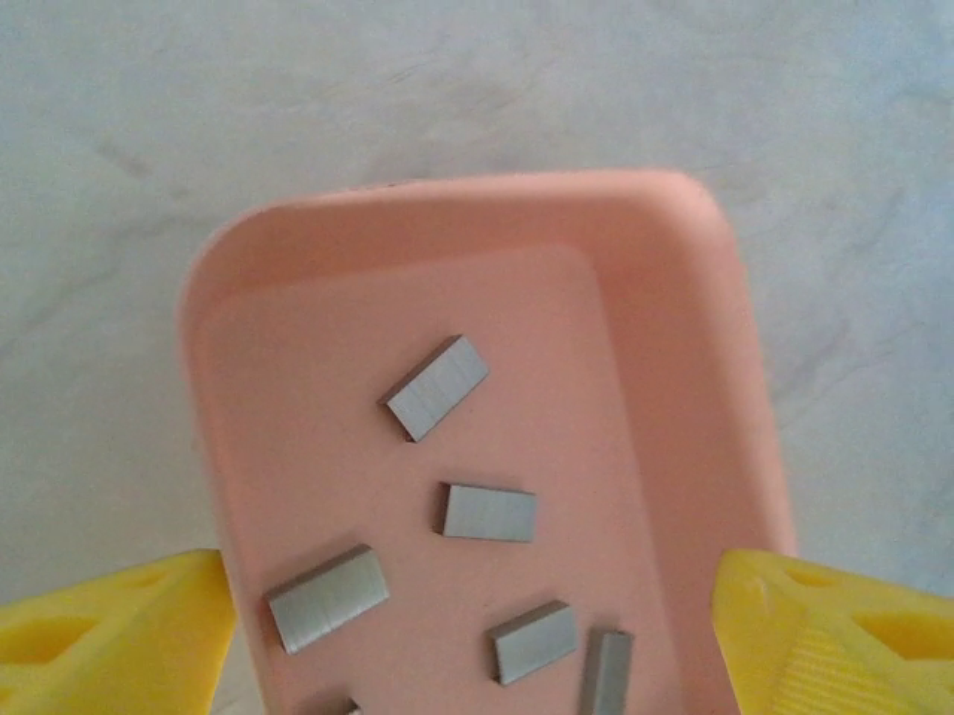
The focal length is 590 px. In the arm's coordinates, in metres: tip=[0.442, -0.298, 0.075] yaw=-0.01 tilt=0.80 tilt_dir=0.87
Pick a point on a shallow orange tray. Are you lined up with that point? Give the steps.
Shallow orange tray: at (594, 286)
Going straight down, the gripper lands at: (354, 537)
Gap right in the image ≈ 0.073 m
Gap up in the image ≈ 0.068 m
Image right, in the arm's axes = (cos(yaw), sin(yaw)) = (cos(-0.01), sin(-0.01)) = (1.000, -0.010)
Image up, in the arm's axes = (-sin(yaw), cos(yaw)) = (0.010, 1.000)
Move = gap right × image right + gap up × image up = 0.073 × (1.000, -0.010) + 0.068 × (0.010, 1.000) = (0.074, 0.067) m
Goal = tip + move = (0.442, -0.298) + (0.074, 0.067) = (0.516, -0.231) m
Length of the move = √(0.074² + 0.067²) = 0.100 m
Lined up (within 0.02 m)? 0.100 ≥ 0.02, so no
